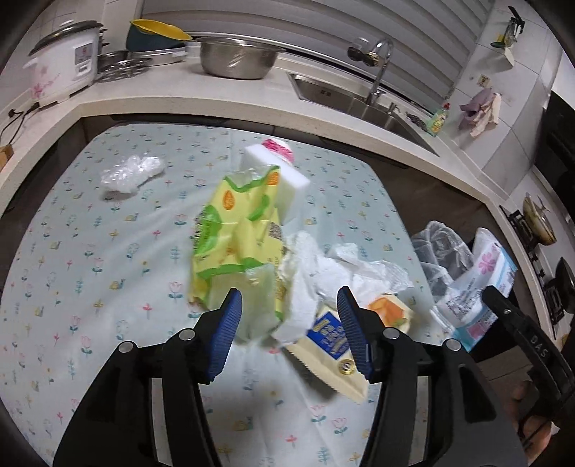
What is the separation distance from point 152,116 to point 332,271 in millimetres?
487

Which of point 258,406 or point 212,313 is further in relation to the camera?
point 258,406

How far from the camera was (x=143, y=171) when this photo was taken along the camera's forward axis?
0.873 feet

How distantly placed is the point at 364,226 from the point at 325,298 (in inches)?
6.89

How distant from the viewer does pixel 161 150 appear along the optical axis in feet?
1.120

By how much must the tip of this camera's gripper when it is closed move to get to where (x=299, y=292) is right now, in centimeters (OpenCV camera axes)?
(1.1, 1.9, 6.6)

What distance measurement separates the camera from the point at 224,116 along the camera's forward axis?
0.406m

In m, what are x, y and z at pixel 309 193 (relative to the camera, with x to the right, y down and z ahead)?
(0.035, -0.067, 0.365)

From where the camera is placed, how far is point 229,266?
0.170 m

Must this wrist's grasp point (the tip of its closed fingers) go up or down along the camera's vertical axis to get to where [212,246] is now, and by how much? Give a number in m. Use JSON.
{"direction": "up", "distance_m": 0.024}

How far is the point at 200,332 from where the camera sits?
3.07 inches

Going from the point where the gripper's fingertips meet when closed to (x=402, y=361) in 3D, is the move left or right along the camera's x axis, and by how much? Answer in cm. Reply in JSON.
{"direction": "right", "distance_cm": 3.9}

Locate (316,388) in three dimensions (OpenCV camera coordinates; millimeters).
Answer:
(28, 156, 182)

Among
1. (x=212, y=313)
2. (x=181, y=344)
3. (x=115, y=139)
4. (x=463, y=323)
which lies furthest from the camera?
(x=115, y=139)

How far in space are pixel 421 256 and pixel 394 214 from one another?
0.101 meters

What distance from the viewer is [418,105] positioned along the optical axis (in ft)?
3.175

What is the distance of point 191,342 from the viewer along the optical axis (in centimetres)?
6.9

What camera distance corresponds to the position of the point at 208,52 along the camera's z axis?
0.426 metres

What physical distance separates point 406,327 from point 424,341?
103mm

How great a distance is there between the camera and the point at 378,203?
414 millimetres

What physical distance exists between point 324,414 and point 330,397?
21 millimetres

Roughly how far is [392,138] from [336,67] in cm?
57.2

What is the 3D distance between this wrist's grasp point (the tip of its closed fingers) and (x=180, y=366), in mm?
82

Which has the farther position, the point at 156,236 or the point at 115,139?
the point at 115,139

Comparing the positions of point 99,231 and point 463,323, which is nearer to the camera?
point 463,323

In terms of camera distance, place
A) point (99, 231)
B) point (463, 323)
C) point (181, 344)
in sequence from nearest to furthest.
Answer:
point (181, 344)
point (463, 323)
point (99, 231)

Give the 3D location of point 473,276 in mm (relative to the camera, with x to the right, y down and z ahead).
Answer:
(195, 46, 170)
